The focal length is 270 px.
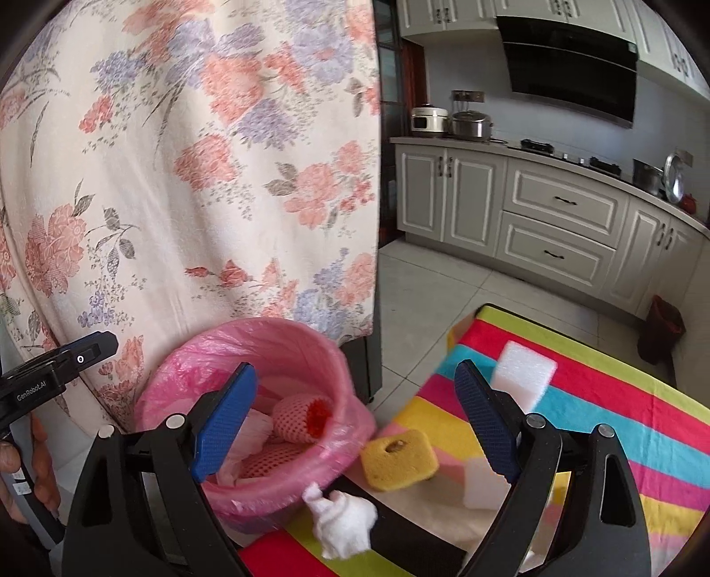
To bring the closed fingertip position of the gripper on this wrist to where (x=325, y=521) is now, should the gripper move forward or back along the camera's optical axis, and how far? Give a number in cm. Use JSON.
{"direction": "forward", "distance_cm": 2.6}

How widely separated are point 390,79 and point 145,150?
2.09 meters

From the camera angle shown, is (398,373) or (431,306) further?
(431,306)

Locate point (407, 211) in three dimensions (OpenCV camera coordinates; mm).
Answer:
(363, -581, 1864)

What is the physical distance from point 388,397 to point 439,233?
1.20m

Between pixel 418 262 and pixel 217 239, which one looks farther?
pixel 418 262

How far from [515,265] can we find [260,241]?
5.161 feet

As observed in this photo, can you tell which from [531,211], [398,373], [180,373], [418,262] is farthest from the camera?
[418,262]

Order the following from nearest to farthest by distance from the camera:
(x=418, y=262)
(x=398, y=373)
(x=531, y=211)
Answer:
(x=398, y=373)
(x=531, y=211)
(x=418, y=262)

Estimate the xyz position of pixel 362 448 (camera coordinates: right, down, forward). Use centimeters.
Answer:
(0.6, 14.8, 23.1)

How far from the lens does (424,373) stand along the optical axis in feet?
3.52

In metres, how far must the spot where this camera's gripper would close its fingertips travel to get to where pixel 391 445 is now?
0.16

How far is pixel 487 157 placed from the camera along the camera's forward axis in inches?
50.62

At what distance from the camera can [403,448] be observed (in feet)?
0.75

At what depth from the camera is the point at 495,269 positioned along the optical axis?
5.323 feet

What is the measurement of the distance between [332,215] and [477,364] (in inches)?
13.52

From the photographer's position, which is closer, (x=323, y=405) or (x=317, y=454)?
(x=317, y=454)

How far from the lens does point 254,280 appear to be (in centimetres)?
37.0

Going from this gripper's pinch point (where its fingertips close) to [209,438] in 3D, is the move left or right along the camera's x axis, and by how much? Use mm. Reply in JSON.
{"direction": "left", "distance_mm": 47}

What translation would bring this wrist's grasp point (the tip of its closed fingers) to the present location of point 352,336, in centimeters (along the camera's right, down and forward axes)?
(-1.1, 6.7, 52.8)

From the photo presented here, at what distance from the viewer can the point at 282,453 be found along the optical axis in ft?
1.07

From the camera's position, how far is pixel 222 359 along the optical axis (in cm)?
34.6

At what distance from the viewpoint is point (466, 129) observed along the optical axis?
4.715 feet

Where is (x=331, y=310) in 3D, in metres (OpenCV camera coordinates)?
(-0.052, 0.037, 0.573)

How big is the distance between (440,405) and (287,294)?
11.68 inches

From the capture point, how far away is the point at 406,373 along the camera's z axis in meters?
1.08

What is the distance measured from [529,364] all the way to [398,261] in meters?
1.60
